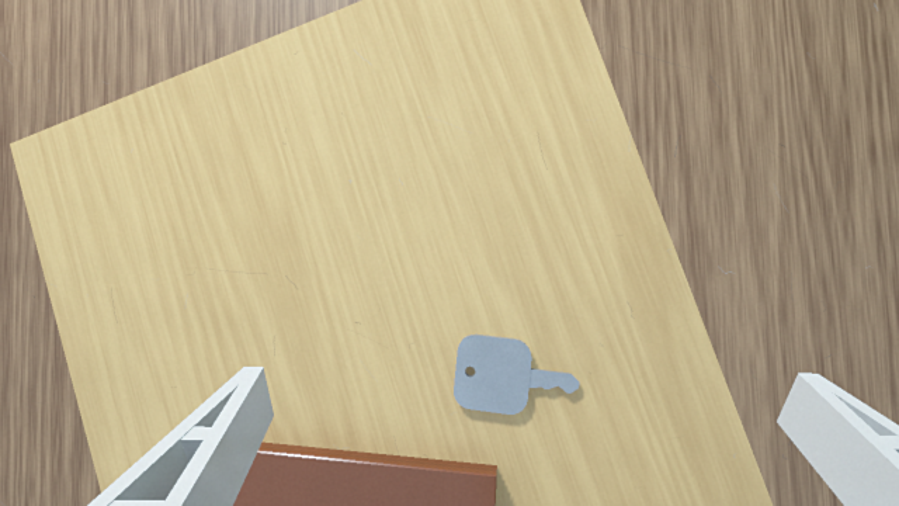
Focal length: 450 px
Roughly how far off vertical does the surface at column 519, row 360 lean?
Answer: 90 degrees
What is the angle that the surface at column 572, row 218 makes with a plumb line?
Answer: 90 degrees
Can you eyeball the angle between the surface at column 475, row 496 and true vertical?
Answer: 90 degrees
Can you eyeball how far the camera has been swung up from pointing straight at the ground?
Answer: 7 degrees
